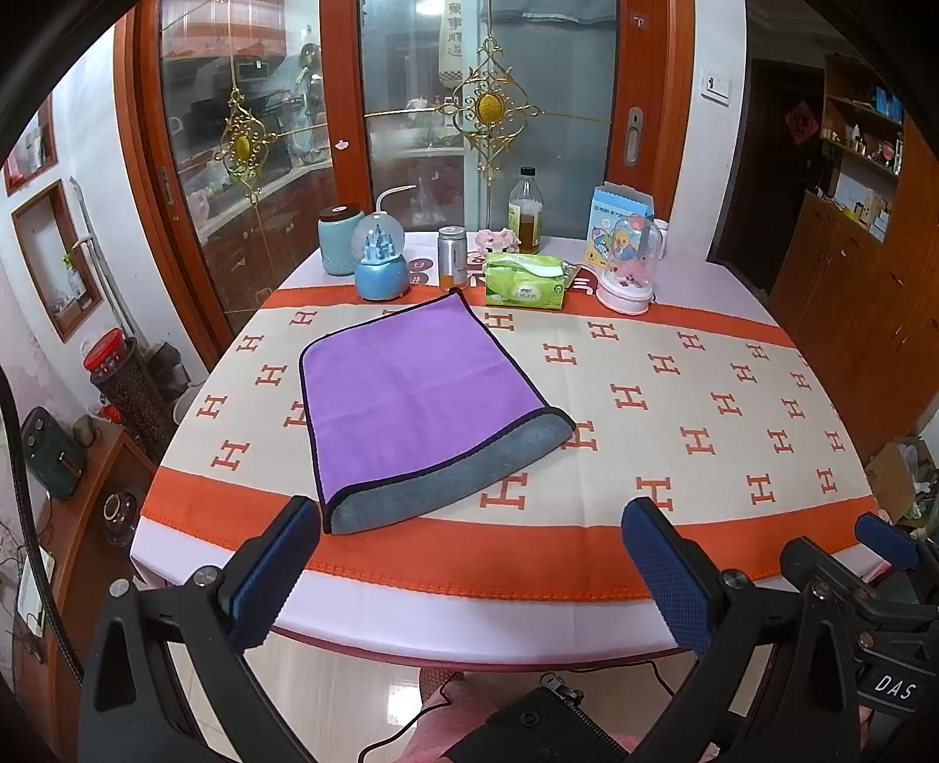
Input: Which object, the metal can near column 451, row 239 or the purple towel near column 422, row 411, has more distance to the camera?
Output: The metal can.
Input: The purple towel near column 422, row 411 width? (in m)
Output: 0.293 meters.
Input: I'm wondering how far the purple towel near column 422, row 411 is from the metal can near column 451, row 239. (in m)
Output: 0.323 meters.
